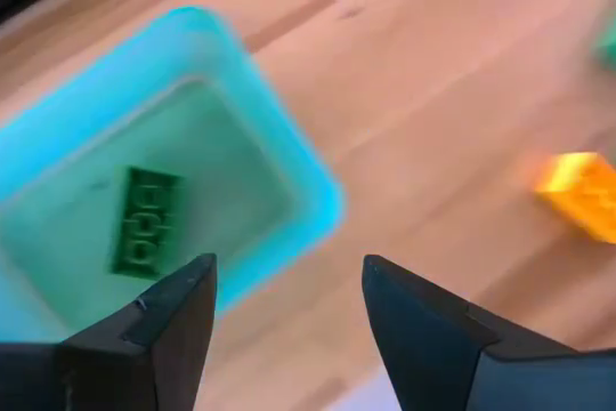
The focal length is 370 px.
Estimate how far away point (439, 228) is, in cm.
26.0
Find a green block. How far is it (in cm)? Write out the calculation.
Pixel: (144, 239)
Opposite edges: (138, 276), (158, 173)
Size in pixels = √((158 - 138)² + (276 - 173)²) = 105 px
Physical size ≈ 6.3 cm
Depth = focal length · physical size / size in pixels = 370 · 6.3 / 105 = 22.2 cm
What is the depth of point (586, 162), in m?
0.242
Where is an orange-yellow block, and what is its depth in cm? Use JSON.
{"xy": [583, 183], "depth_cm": 24.5}
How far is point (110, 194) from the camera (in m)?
0.233
